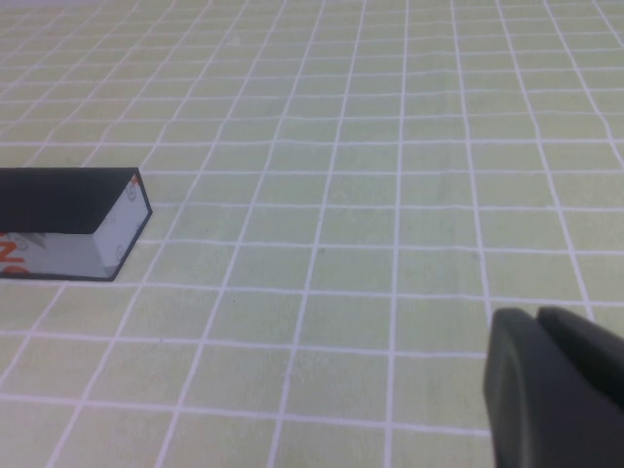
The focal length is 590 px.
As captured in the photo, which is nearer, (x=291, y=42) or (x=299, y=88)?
(x=299, y=88)

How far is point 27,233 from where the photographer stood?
0.34 meters

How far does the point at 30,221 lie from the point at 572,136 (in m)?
0.38

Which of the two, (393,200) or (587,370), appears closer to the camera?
(587,370)

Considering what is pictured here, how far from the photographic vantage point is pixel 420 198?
1.309ft

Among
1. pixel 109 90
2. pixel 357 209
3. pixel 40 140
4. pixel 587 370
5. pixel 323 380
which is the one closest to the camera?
pixel 587 370

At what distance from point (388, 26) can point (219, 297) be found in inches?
17.05

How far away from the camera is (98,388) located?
297 millimetres

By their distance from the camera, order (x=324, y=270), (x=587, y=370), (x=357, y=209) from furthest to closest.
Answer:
(x=357, y=209) > (x=324, y=270) > (x=587, y=370)

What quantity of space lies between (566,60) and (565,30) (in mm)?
73

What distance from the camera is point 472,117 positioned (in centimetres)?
48.0

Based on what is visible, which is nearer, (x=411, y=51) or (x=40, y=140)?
(x=40, y=140)

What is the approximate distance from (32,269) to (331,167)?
0.699 feet

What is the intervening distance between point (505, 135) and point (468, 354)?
8.78 inches

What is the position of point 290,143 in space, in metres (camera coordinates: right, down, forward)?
(-0.016, -0.082, 0.471)

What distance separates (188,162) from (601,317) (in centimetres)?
30.7

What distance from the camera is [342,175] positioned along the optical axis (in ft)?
1.41

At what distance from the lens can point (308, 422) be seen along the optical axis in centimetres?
27.1

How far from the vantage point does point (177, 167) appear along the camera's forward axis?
1.502 feet

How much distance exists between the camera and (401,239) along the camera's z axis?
0.37 m

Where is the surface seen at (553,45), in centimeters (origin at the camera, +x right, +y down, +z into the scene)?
(23.3, -19.3, 57.2)

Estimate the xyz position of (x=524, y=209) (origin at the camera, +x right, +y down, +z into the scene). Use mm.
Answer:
(137, -24, 380)

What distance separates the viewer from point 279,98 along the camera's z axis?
53.8 cm
